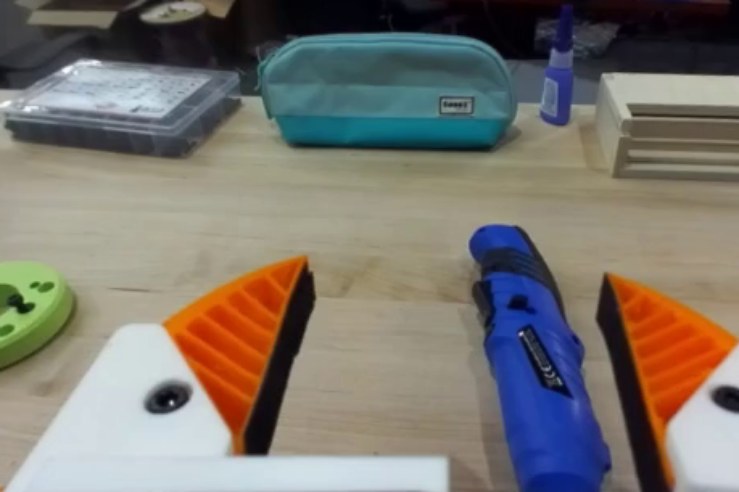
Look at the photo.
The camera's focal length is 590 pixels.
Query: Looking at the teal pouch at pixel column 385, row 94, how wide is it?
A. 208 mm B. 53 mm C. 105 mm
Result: C
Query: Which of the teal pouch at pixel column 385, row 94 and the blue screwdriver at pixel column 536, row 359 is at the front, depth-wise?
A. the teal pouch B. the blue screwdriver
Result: B
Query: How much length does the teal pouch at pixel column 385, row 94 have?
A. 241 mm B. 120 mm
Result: A
